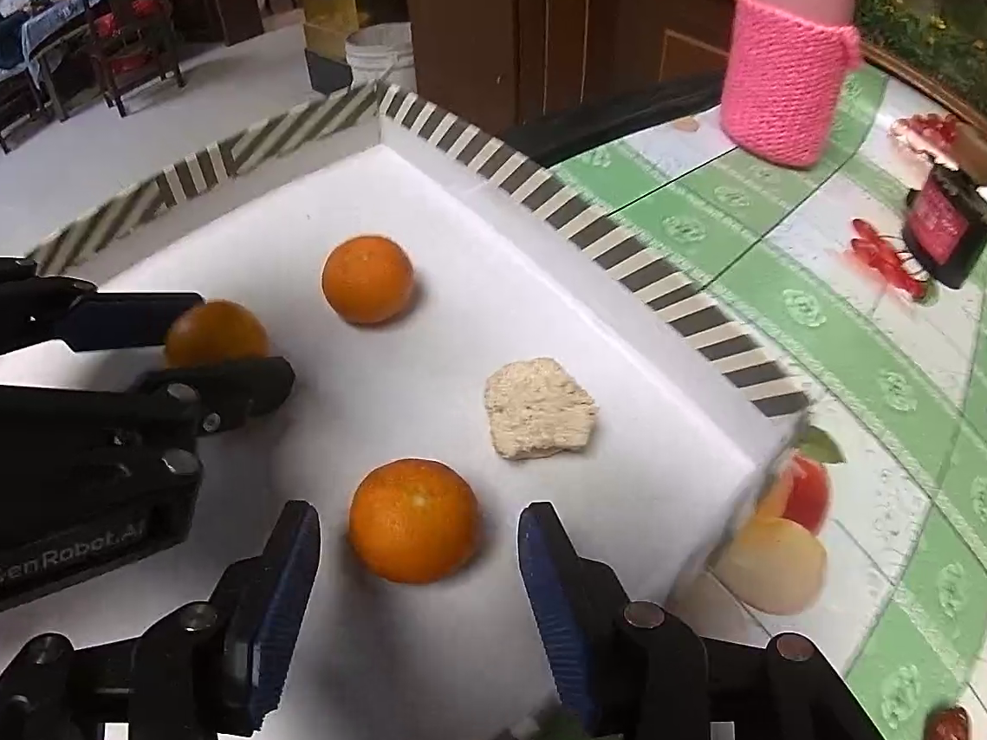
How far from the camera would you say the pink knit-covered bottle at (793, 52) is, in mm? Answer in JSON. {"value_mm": 198}
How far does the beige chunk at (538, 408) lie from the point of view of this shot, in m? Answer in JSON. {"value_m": 0.144}
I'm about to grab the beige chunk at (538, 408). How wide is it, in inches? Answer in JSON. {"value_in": 1.2}
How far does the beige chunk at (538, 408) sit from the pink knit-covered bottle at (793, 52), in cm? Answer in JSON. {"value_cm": 26.3}
